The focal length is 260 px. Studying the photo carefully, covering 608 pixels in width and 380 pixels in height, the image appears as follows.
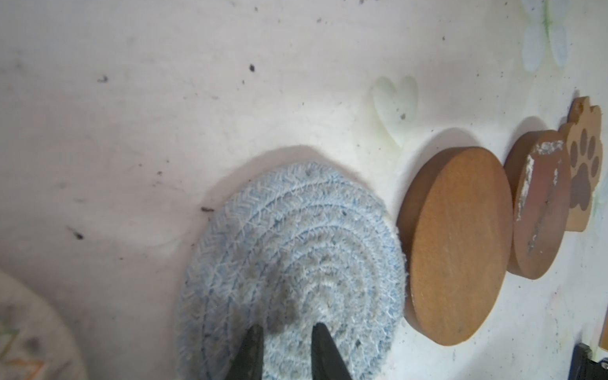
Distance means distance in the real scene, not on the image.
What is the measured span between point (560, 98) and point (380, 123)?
0.756 feet

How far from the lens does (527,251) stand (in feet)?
0.68

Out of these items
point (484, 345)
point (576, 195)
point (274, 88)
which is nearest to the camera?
point (274, 88)

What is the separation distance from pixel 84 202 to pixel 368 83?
0.12 m

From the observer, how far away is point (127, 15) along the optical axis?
0.235 feet

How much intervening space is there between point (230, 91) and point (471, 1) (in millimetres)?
162

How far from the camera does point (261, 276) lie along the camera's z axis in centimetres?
9.5

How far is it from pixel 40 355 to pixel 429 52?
0.621ft

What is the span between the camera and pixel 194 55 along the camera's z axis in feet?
0.27

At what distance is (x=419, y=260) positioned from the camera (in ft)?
0.45

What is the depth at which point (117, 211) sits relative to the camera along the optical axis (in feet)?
0.24

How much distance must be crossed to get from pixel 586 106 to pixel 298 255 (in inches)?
12.89

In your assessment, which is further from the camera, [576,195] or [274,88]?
[576,195]

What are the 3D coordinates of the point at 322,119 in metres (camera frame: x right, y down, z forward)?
(0.007, -0.027, 0.110)

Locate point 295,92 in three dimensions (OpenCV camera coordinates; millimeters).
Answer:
(-4, -35, 103)

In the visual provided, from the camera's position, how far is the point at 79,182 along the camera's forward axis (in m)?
0.07

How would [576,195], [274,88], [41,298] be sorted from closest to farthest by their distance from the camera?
[41,298] → [274,88] → [576,195]

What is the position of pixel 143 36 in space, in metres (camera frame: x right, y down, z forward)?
(-0.047, -0.042, 0.074)

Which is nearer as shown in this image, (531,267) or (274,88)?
(274,88)

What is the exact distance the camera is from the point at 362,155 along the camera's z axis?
0.408 ft

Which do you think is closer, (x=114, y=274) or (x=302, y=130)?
(x=114, y=274)

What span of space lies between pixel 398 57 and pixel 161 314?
142 millimetres

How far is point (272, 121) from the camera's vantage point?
9.8cm
